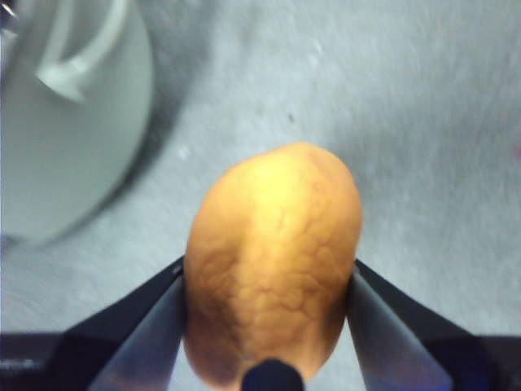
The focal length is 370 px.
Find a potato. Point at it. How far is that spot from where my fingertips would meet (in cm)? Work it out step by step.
Where the fingertips would meet: at (266, 265), depth ≈ 13.4 cm
Potato: at (273, 261), depth ≈ 9.3 cm
Forward = object depth - fingertip depth = 9.3 - 13.4 = -4.1 cm
Right of the fingertips ≈ 0.2 cm
Down from the fingertips ≈ -0.9 cm
Distance = √(forward² + right² + down²) = √((-4.1)² + 0.2² + (-0.9)²) = 4.2 cm
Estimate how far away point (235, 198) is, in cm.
10.1
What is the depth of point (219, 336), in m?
0.098
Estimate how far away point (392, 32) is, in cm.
27.8
